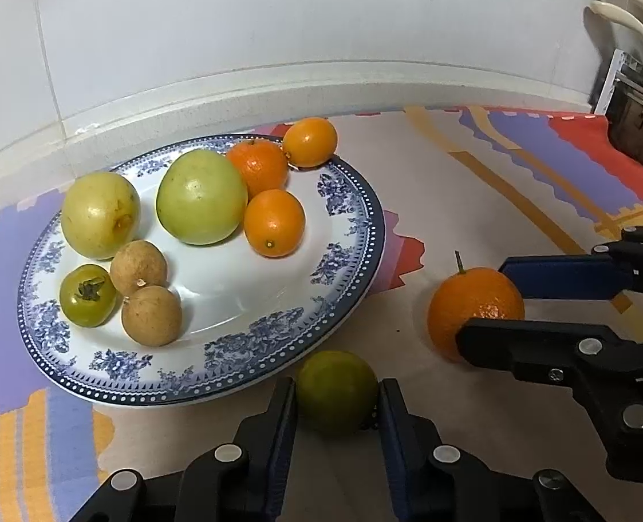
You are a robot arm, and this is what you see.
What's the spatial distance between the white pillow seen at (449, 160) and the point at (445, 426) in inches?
No white pillow in this image

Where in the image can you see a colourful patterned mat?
(484, 185)

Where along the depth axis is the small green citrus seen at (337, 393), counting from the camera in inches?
Around 4.1 in

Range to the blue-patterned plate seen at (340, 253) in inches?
Around 6.7 in

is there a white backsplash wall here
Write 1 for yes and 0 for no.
1

